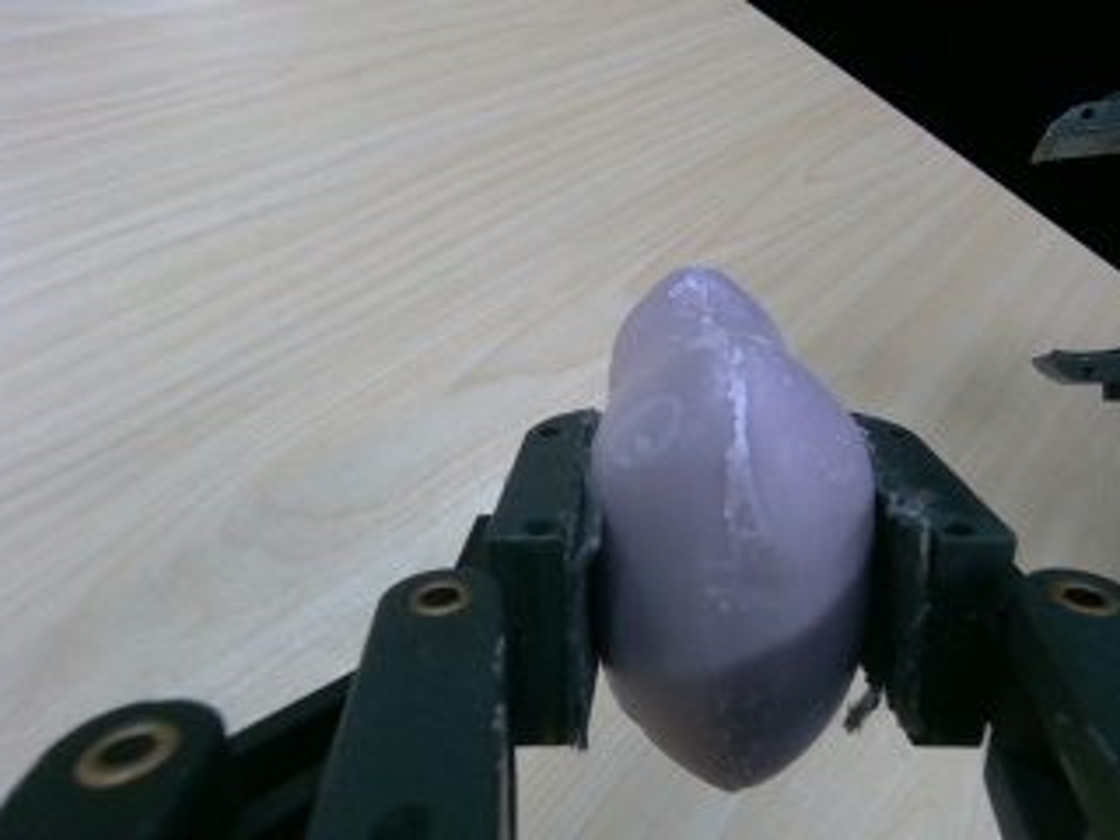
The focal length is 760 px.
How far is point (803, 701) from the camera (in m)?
0.078
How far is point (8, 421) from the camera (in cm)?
20.6
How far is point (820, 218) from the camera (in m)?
0.381
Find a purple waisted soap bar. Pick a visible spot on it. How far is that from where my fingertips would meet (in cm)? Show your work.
Where the fingertips would meet: pixel (719, 470), depth ≈ 11.4 cm
Purple waisted soap bar: pixel (729, 446), depth ≈ 7.6 cm
Ahead = object depth − fingertip depth = 7.6 − 11.4 = -3.8 cm
Right of the fingertips ≈ -0.2 cm
Down from the fingertips ≈ -0.5 cm
Distance = √(ahead² + right² + down²) = √((-3.8)² + (-0.2)² + (-0.5)²) = 3.8 cm
